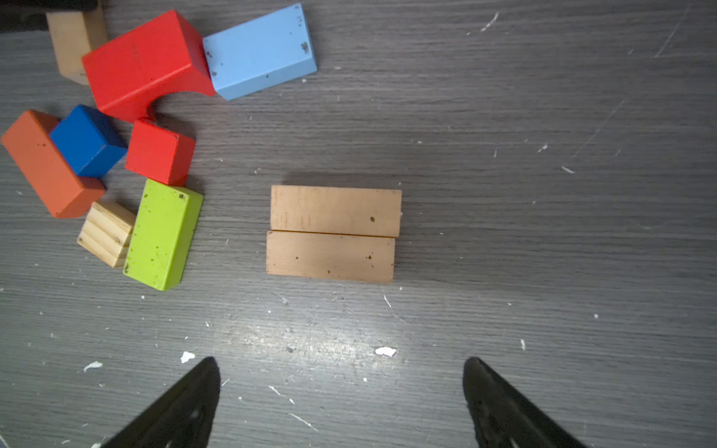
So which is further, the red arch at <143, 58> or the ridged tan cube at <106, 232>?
The ridged tan cube

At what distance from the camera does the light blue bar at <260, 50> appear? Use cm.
14.1cm

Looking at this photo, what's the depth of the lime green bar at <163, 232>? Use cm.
15.8cm

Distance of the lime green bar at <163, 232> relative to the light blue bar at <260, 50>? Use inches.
4.7in

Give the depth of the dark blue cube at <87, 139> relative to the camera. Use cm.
16.0cm

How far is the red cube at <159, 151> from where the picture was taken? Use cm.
15.4cm

